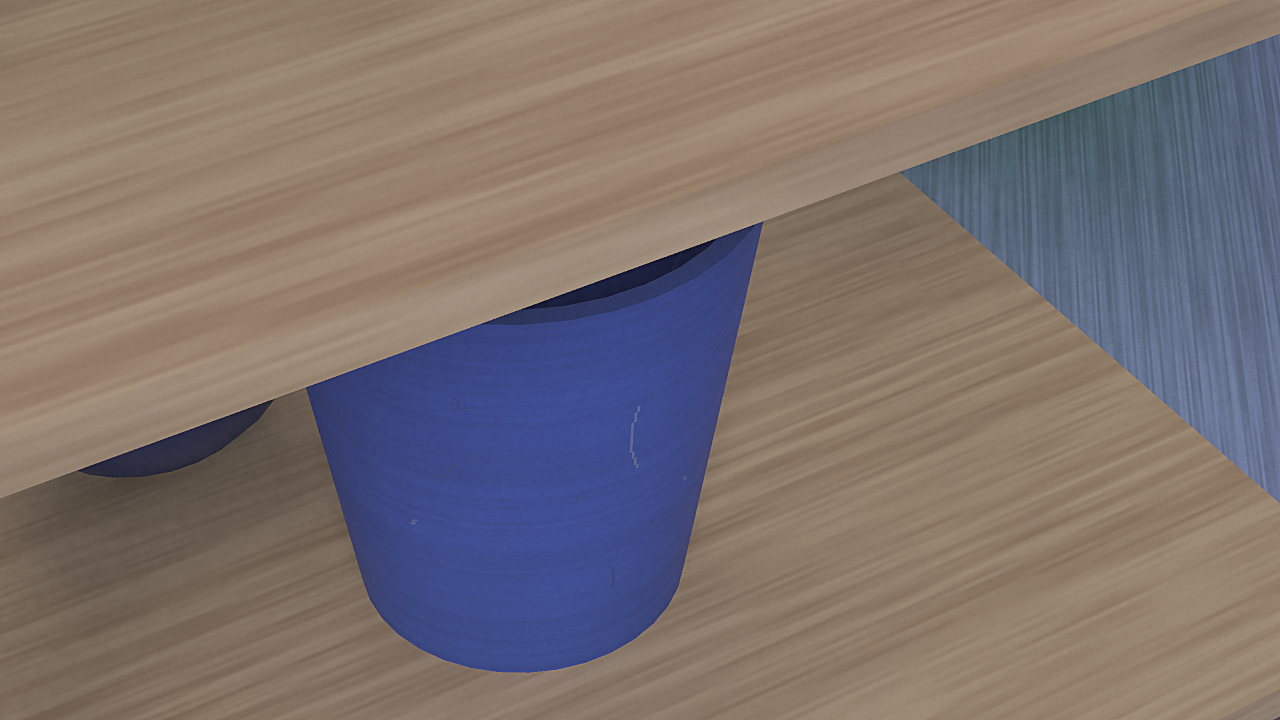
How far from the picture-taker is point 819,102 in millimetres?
263

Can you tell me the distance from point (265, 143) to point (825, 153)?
0.057 m

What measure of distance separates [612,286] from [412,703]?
0.232ft

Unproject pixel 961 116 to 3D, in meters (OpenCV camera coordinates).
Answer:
(0.034, -0.025, 0.266)

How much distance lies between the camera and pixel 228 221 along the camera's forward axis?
0.247 meters

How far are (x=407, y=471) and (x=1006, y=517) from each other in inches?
4.20

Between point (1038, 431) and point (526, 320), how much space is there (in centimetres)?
12.8

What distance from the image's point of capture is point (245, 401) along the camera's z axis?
236mm

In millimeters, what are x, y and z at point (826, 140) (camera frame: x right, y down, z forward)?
(19, -22, 258)

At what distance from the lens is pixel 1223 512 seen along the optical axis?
40.6 cm

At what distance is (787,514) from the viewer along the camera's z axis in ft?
1.329

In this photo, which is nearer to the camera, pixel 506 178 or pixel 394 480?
pixel 506 178

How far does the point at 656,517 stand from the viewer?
0.364 metres

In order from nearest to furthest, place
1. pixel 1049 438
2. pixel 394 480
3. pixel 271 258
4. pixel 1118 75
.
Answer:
pixel 271 258
pixel 1118 75
pixel 394 480
pixel 1049 438

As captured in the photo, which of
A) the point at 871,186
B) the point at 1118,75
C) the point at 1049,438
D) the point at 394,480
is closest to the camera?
the point at 1118,75

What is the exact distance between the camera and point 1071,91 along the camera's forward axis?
0.273 meters

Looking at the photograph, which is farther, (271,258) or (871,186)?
(871,186)

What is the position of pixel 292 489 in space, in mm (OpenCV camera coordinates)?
(-56, 21, 408)

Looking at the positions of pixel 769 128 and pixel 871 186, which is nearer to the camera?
pixel 769 128

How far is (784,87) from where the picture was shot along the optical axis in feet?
0.871

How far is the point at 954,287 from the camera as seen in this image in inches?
17.71

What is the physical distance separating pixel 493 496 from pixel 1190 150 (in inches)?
7.98
